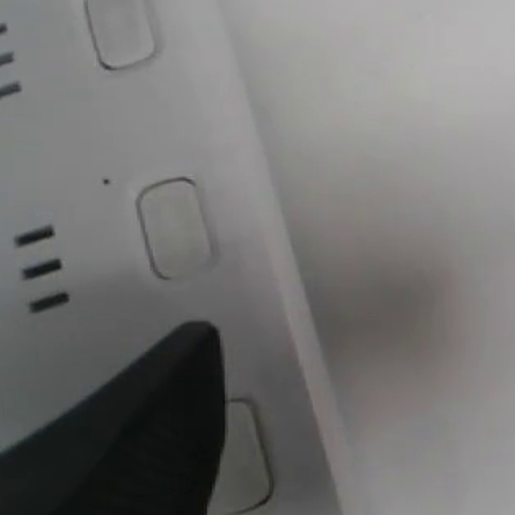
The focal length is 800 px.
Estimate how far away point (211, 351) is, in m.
0.112
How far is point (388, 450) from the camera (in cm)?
16.3
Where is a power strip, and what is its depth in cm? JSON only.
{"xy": [66, 181], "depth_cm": 15.1}
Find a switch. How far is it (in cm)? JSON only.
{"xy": [116, 4], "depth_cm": 15.8}
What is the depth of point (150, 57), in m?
0.156
